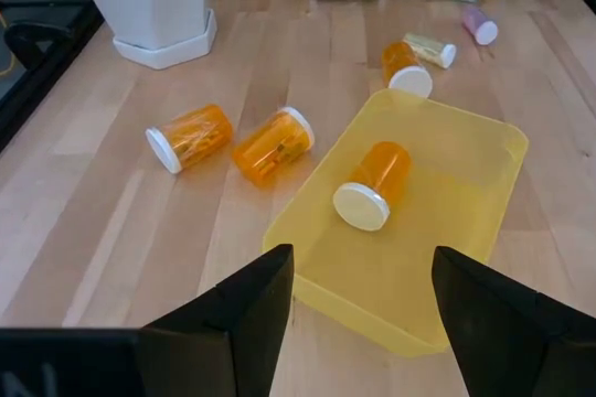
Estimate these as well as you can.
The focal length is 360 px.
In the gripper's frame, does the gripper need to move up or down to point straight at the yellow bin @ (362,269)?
Down

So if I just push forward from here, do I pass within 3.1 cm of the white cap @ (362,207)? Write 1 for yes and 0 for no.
0

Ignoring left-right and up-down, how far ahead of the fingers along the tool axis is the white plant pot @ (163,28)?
36.4 cm

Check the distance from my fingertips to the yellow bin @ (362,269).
17.2 cm

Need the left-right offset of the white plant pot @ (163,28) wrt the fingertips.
21.0 cm left

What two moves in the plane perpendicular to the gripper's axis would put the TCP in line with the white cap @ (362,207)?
1.3 cm right; 4.4 cm down

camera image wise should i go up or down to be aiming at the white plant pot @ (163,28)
Up

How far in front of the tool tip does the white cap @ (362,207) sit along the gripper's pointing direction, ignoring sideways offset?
16.4 cm

